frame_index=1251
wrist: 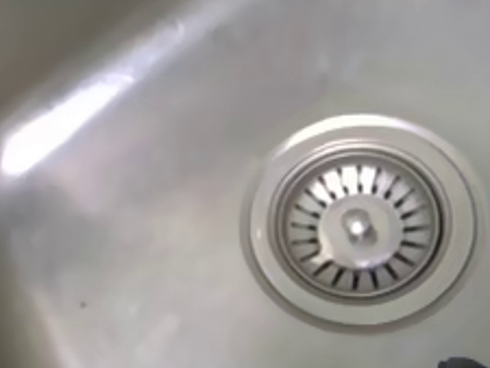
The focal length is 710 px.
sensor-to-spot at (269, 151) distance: 39.8 cm
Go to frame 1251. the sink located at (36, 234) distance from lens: 40.8 cm
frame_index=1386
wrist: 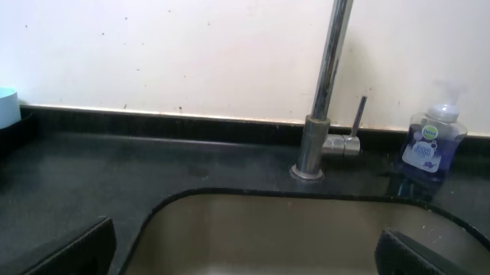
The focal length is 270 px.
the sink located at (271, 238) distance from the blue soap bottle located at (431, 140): 30.2 cm
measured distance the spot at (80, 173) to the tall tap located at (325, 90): 36.3 cm
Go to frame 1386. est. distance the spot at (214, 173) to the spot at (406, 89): 37.7 cm
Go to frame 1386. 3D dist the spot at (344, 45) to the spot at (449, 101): 23.7 cm
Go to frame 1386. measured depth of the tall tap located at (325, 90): 37.0 cm
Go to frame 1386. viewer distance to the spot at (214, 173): 39.8 cm
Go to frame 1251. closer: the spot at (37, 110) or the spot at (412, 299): the spot at (412, 299)
